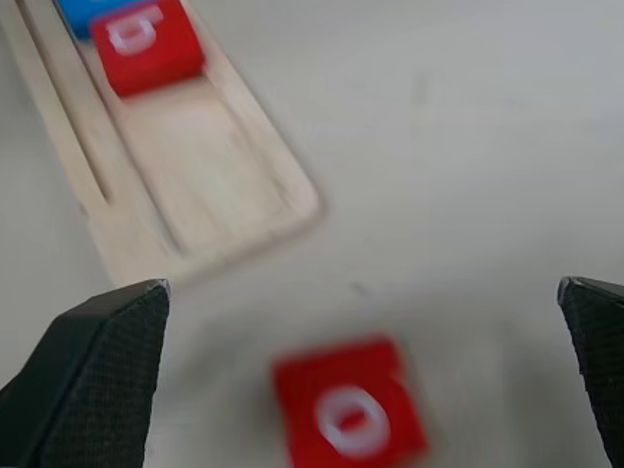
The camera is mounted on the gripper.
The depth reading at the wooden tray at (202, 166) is 17 cm.
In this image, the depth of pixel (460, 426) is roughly 13 cm.
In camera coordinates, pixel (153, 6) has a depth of 19 cm.
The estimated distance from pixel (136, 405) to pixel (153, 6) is 15 cm.
